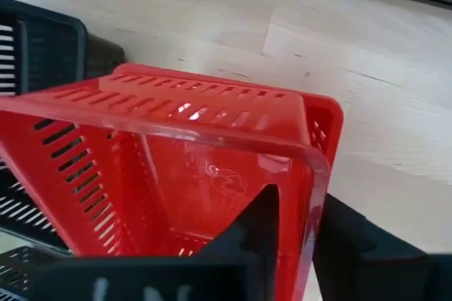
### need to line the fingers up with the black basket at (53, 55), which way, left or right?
left

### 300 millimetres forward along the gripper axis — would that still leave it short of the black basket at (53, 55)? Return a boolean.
false

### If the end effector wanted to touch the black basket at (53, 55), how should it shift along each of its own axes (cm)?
16.9 centimetres to the left; 5.1 centimetres up; 11.6 centimetres forward

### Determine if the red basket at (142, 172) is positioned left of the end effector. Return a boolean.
true

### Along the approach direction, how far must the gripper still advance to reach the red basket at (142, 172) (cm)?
4.9 centimetres

